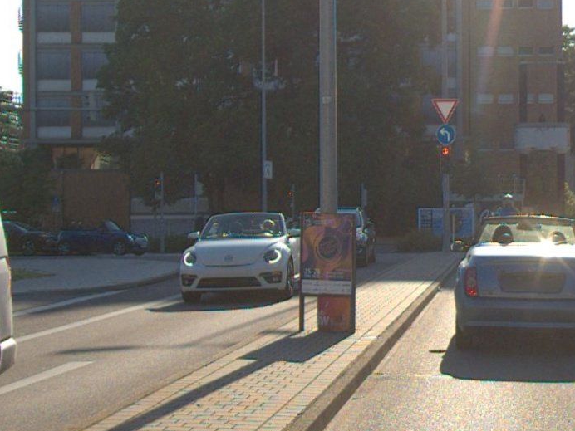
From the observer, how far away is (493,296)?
13.8 metres

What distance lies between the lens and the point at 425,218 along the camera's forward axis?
79.2 meters

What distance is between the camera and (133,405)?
9.42 meters

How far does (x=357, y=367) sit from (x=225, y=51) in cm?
6956

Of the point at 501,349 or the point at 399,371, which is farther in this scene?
the point at 501,349

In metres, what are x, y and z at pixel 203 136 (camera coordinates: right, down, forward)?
(-4.74, -4.34, 78.38)

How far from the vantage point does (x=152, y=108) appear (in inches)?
3162

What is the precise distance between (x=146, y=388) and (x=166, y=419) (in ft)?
8.07

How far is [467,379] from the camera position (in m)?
11.7

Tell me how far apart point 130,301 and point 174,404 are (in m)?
14.1

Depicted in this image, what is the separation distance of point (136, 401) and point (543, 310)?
5.41 metres

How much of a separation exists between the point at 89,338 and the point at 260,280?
20.6ft

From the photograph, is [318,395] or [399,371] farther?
[399,371]

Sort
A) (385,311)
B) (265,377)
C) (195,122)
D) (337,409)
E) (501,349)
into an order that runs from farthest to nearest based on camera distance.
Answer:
1. (195,122)
2. (385,311)
3. (501,349)
4. (265,377)
5. (337,409)

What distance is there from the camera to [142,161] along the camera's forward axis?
76942mm

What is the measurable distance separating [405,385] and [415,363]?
1638mm

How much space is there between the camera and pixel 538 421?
9.47 m

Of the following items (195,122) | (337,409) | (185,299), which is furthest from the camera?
(195,122)

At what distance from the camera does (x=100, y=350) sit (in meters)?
14.8

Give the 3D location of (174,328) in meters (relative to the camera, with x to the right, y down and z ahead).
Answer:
(-1.39, 1.35, 17.17)

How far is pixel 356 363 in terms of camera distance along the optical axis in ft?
39.1

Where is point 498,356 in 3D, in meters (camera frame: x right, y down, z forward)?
(2.15, 1.38, 13.59)

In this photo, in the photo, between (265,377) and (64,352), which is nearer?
(265,377)
